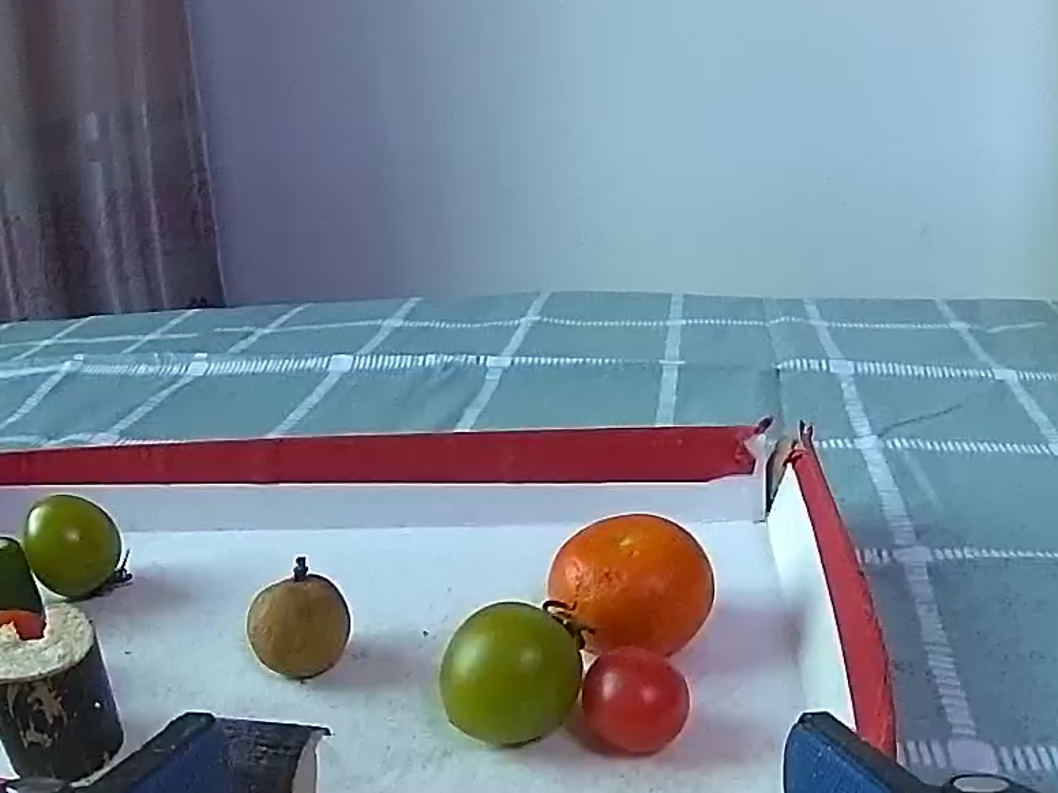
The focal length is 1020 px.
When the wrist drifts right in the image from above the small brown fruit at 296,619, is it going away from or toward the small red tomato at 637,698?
Toward

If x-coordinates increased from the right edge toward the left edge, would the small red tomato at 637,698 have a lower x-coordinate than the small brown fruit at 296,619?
Yes

